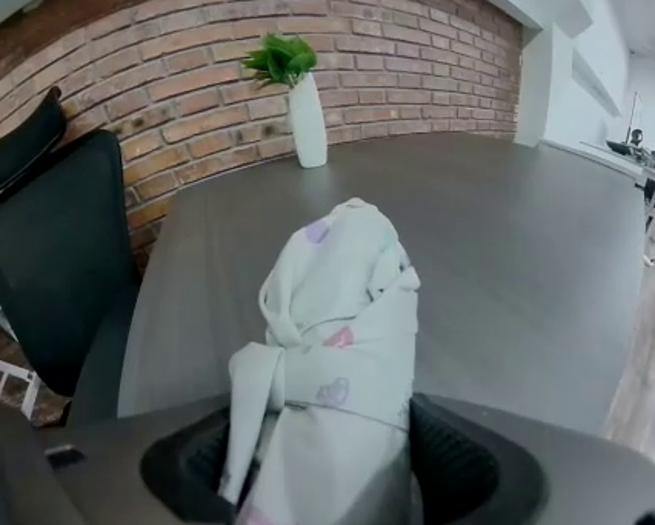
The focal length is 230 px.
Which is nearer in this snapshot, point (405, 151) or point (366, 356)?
point (366, 356)

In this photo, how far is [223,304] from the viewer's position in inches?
7.13

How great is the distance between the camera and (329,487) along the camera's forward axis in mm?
56

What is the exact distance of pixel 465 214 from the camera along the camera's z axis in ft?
0.813

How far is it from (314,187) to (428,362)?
0.340m

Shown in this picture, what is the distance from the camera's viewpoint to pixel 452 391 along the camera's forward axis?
9.9cm

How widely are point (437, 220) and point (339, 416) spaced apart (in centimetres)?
23.2

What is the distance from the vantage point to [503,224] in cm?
22.3

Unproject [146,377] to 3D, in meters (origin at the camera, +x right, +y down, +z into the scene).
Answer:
(-0.128, 0.079, 0.129)

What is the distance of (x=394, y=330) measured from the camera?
9.4cm

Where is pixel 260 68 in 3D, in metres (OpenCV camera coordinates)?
(-0.136, -0.389, 0.387)

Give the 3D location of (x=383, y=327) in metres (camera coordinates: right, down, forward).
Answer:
(0.023, 0.027, 0.093)

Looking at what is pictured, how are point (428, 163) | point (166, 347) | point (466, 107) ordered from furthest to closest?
point (466, 107), point (428, 163), point (166, 347)

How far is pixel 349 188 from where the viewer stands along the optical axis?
0.360 m

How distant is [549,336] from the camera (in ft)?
0.357

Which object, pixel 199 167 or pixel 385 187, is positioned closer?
pixel 385 187

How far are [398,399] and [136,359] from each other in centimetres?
18.9

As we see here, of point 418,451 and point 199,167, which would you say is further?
point 199,167

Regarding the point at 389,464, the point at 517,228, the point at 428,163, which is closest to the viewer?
the point at 389,464

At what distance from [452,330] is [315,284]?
9.5 cm

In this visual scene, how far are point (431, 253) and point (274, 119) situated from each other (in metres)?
0.647

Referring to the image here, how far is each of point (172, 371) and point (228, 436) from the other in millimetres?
95

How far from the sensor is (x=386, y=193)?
1.072ft
